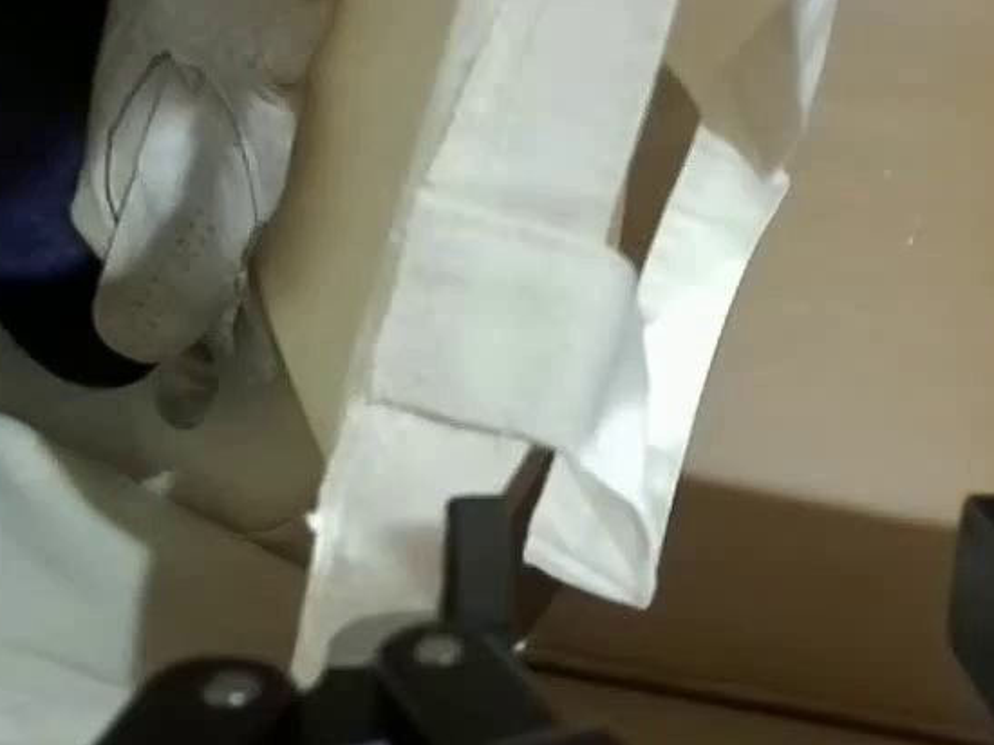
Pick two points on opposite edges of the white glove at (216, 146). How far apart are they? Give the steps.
Actual size ≈ 5.6 cm
Edges: (90, 118), (291, 163)
Size in the image = √((291 − 90)² + (163 − 118)²) = 206 px
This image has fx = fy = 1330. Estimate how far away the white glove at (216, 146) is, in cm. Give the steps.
Depth = focal length × actual size / size in the image = 1330 × 5.6 / 206 = 36.2 cm
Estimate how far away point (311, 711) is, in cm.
12.0
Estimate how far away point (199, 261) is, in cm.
35.6
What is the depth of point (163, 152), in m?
0.34
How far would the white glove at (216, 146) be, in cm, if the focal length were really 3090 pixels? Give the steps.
Depth = focal length × actual size / size in the image = 3090 × 5.6 / 206 = 84.0 cm
